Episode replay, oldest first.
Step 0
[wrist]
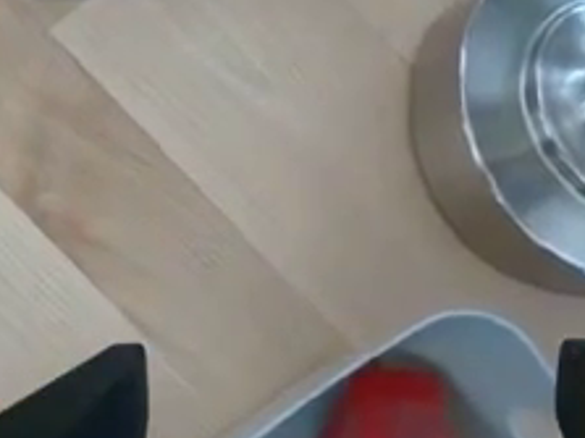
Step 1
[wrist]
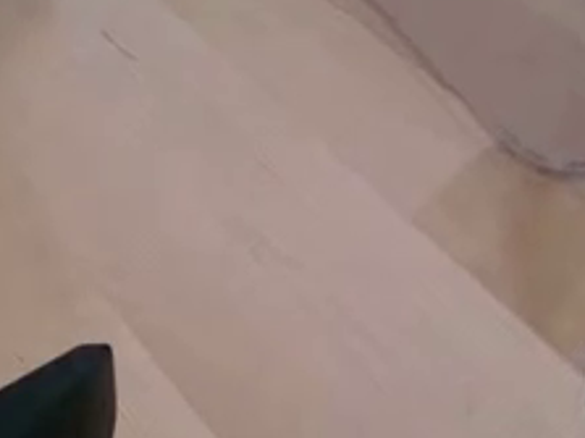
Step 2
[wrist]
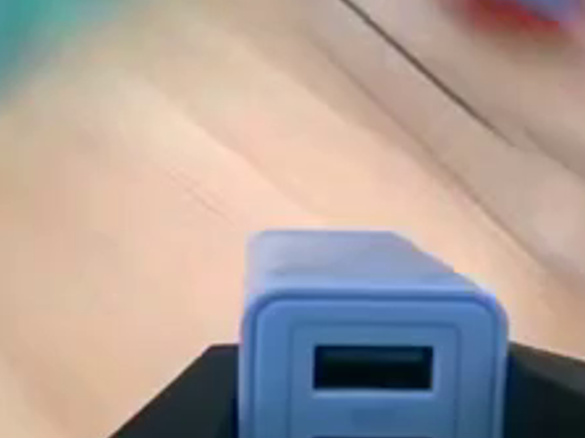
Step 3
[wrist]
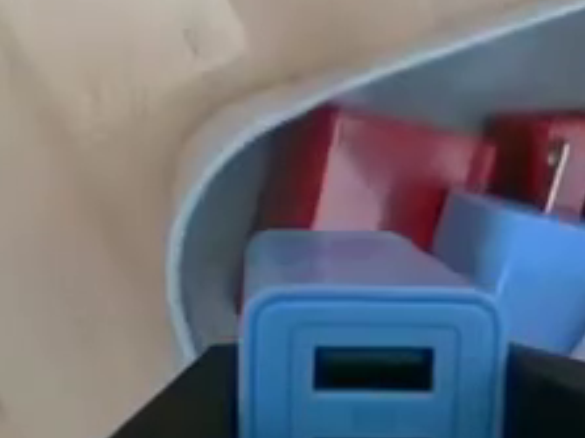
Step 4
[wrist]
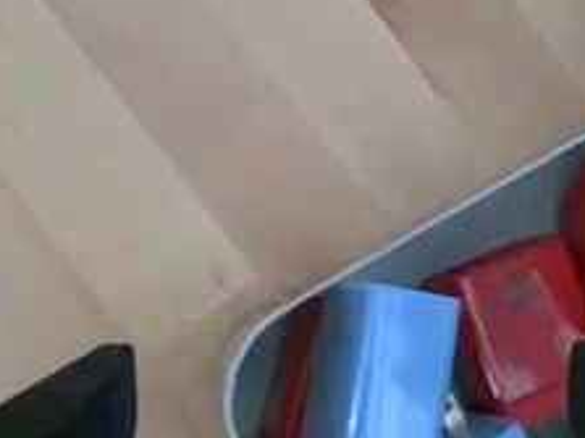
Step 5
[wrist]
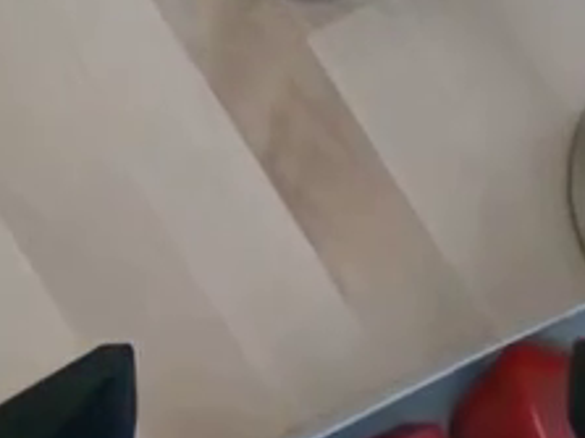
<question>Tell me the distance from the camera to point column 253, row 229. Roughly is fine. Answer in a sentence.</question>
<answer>It's 33 centimeters away.</answer>
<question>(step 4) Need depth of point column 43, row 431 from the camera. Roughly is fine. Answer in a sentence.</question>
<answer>That's 8 centimeters.</answer>
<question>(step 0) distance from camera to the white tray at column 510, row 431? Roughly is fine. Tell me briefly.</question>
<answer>Somewhere near 24 centimeters.</answer>
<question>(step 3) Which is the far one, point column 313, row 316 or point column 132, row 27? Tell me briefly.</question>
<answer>Point column 132, row 27, by depth.</answer>
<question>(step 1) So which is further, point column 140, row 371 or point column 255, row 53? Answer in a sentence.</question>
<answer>Point column 255, row 53 is farther.</answer>
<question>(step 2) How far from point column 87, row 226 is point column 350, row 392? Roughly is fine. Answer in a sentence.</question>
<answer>I'd say 34 centimeters.</answer>
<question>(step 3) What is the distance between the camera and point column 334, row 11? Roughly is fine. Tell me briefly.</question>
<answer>21 centimeters or so.</answer>
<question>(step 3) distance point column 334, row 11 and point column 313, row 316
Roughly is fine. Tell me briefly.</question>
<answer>Close to 14 centimeters.</answer>
